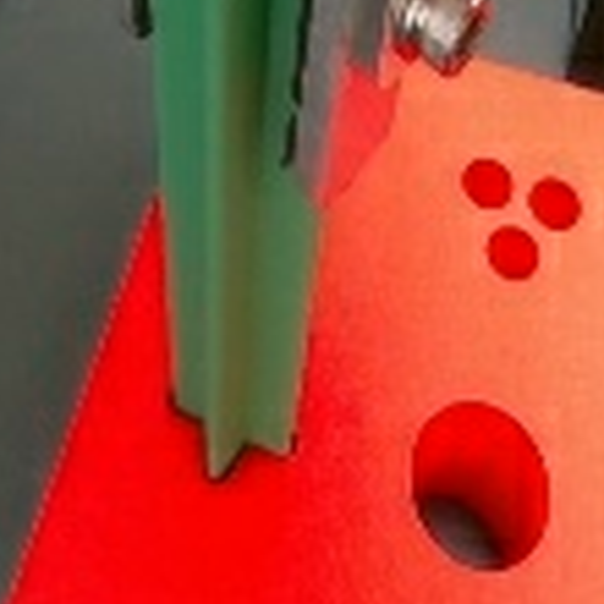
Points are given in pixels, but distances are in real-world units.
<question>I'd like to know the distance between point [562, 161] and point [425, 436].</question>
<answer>8.1 centimetres</answer>
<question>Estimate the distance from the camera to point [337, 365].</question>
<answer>24.3 centimetres</answer>
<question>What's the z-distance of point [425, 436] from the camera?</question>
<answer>24.5 centimetres</answer>
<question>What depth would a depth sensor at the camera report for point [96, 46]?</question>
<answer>35.2 centimetres</answer>
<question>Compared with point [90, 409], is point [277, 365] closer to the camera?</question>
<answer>Yep</answer>
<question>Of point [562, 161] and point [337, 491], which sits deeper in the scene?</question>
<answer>Point [562, 161]</answer>
